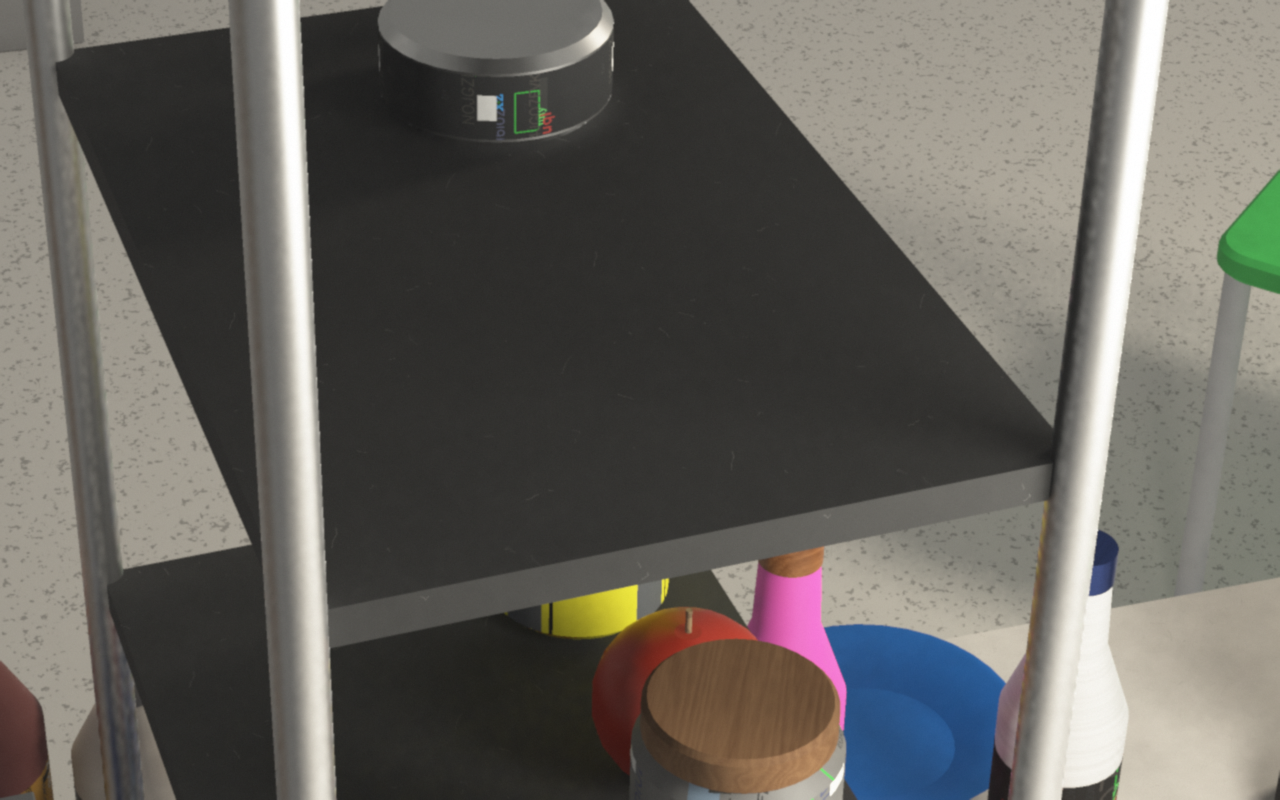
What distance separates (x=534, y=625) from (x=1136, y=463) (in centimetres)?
225.5

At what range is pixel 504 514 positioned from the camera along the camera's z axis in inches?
33.88

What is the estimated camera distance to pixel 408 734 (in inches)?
45.35

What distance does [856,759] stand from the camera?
1533 millimetres

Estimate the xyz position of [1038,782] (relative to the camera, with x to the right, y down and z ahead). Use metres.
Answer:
(0.129, 0.124, 0.952)

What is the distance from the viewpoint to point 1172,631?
1636 millimetres

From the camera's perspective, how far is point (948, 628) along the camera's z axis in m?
3.105

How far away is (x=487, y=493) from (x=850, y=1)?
3.555 meters

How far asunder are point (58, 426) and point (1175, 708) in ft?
6.707

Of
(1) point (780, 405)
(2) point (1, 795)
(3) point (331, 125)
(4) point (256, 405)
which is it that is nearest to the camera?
(4) point (256, 405)

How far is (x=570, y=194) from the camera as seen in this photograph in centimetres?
101.8

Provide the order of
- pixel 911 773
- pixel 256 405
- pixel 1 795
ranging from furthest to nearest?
1. pixel 911 773
2. pixel 1 795
3. pixel 256 405

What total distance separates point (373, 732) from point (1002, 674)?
21.31 inches

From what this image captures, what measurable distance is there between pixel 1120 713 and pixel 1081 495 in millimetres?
481

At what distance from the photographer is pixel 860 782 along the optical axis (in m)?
1.518

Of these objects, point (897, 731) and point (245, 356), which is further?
point (897, 731)

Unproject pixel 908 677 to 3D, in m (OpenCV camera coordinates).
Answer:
(0.145, 0.150, 1.583)

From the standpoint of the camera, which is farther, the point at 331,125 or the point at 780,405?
the point at 331,125

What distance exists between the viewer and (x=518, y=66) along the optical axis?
1.026 meters

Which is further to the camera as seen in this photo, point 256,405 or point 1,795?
point 1,795

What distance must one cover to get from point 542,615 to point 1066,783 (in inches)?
11.67

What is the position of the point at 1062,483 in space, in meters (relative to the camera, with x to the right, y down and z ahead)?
(0.128, 0.025, 0.888)

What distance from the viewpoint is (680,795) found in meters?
0.975
